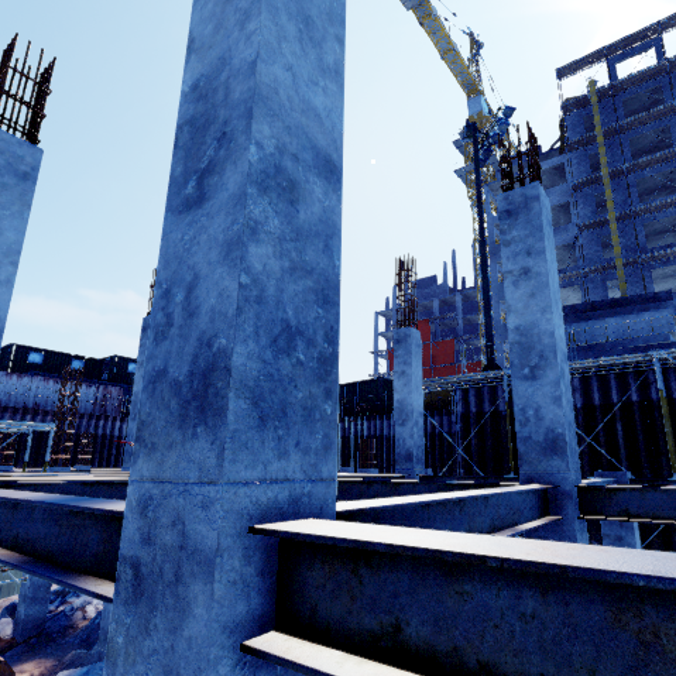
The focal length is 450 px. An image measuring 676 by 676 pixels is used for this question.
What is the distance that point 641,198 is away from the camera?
39207 millimetres

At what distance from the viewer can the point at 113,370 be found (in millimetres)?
36103

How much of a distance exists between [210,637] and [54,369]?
3980 centimetres

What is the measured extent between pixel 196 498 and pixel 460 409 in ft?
51.0

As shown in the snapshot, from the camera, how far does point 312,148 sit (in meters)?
2.22

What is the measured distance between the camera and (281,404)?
5.87 feet

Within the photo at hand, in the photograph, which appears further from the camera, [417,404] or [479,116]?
[479,116]

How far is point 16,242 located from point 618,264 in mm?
37522

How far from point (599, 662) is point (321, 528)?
848mm

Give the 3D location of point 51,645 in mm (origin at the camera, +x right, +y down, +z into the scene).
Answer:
(-7952, 8601, 12923)

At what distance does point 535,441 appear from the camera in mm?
5553

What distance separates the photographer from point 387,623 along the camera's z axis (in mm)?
1326

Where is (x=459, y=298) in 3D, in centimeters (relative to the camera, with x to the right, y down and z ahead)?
(1939, -619, 7069)

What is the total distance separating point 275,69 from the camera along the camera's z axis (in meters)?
2.10

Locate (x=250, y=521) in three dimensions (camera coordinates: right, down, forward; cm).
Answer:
(-30, 64, 159)

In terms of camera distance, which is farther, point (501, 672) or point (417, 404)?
point (417, 404)

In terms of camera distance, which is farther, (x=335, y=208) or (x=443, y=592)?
(x=335, y=208)

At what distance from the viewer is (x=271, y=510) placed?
5.46ft

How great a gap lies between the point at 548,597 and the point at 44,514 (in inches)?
120

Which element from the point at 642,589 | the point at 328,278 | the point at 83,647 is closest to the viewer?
the point at 642,589

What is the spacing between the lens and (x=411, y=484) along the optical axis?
6.81 meters

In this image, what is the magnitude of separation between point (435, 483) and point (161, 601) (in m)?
5.53

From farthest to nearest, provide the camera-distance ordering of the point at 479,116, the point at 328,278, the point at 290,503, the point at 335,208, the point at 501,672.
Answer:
the point at 479,116 > the point at 335,208 > the point at 328,278 > the point at 290,503 > the point at 501,672
